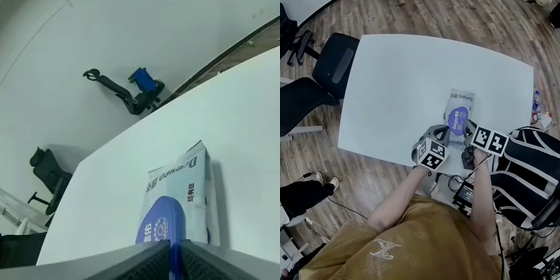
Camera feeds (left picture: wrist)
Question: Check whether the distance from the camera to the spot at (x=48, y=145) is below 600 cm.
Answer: Yes.

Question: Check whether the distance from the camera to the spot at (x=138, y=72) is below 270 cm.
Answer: Yes.

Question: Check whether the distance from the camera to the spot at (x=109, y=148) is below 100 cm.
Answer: Yes.

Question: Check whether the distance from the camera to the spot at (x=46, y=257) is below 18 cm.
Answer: No.

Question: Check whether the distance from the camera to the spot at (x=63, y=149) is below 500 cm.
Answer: Yes.

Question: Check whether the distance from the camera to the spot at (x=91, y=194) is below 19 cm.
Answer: No.

